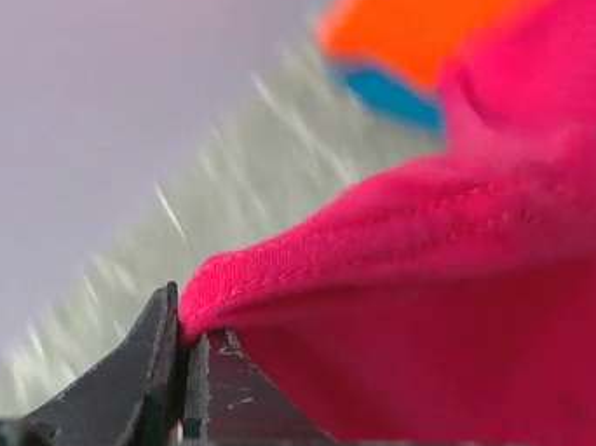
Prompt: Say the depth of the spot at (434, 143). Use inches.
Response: 23.6 inches

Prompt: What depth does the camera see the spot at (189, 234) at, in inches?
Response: 24.7 inches

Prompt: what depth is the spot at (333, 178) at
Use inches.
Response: 24.1 inches

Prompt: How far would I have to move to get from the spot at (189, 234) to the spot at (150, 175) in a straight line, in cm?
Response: 8.0 centimetres

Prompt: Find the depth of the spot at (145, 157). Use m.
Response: 0.645 metres

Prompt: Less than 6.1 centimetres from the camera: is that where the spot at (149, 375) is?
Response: No

